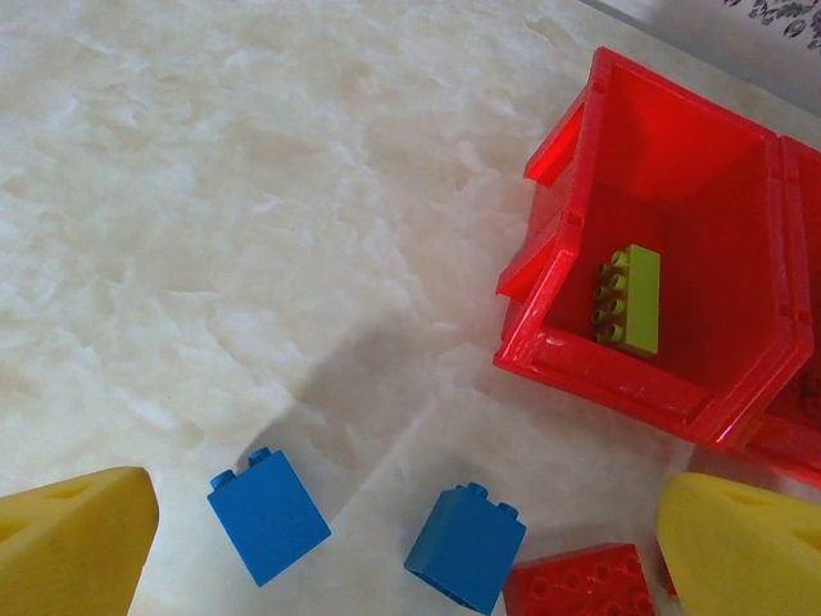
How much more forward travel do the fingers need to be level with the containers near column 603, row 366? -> 0.139 m.
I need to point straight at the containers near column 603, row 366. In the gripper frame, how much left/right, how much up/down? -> 0.096 m to the right, 0.058 m down.
